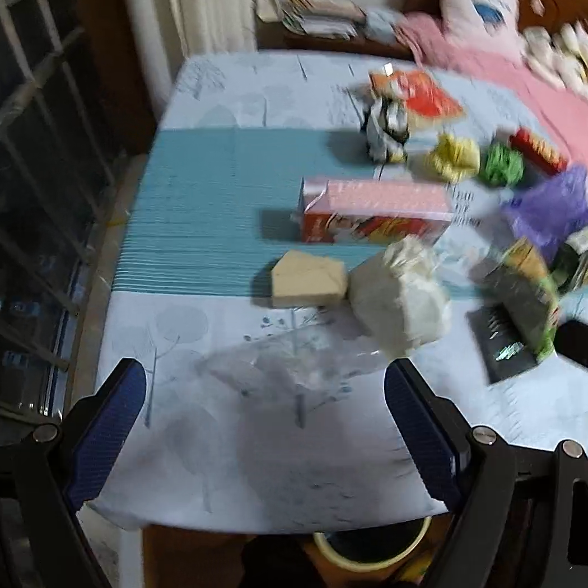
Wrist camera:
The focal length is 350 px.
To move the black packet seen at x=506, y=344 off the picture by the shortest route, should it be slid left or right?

right

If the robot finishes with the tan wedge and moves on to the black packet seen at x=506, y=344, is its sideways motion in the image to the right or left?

right

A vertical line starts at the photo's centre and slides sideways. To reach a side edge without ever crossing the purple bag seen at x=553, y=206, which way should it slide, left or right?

left

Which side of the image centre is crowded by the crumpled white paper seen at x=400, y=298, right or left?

right

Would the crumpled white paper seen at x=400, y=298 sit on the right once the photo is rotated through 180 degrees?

no

